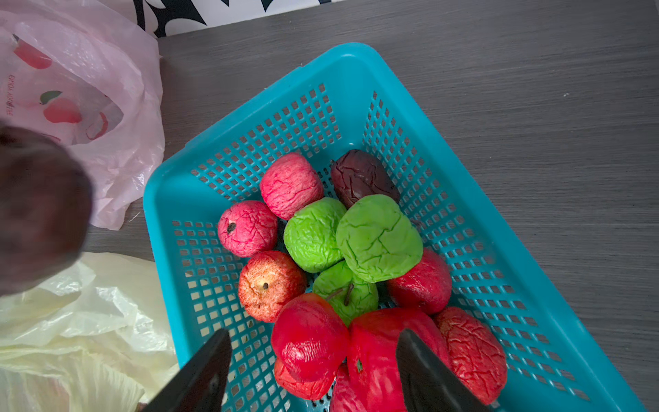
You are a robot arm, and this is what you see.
Gripper needs to go left or right to reach the green fruit at pixel (310,232)?
1. right
2. left
2.
Along the approach direction, how far is the green fruit at pixel (310,232) past the fingertips?
1. 0.060 m
2. 0.124 m
2.
Estimate how much forward motion is left before the fingertips draw level with the red apple at pixel (273,281).
1. 0.176 m
2. 0.445 m
3. 0.280 m
4. 0.111 m
4.
Side of the red apple at pixel (273,281) with respect to the end effector: left or right?
1. left
2. right
1.
